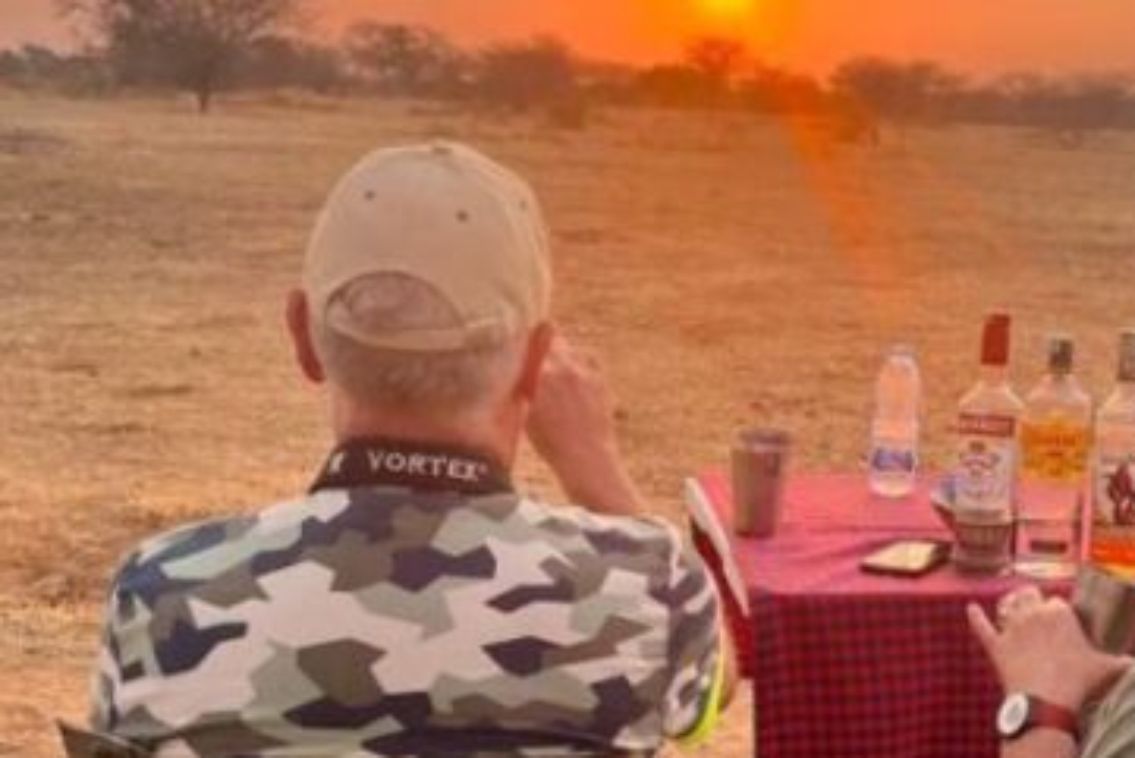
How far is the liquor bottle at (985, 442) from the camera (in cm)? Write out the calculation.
Edges: (995, 312), (980, 573)
True size ≈ 40.5 cm
Size in the image = √((995 − 980)² + (573 − 312)²) = 261 px
Focal length ≈ 2050 px
Depth = focal length × true size ÷ size in the image = 2050 × 40.5 ÷ 261 = 318.1 cm
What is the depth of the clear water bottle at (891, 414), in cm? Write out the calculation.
Edges: (902, 348), (891, 497)
True size ≈ 27.0 cm
Size in the image = √((902 − 891)² + (497 − 348)²) = 149 px
Depth = focal length × true size ÷ size in the image = 2050 × 27.0 ÷ 149 = 371.5 cm
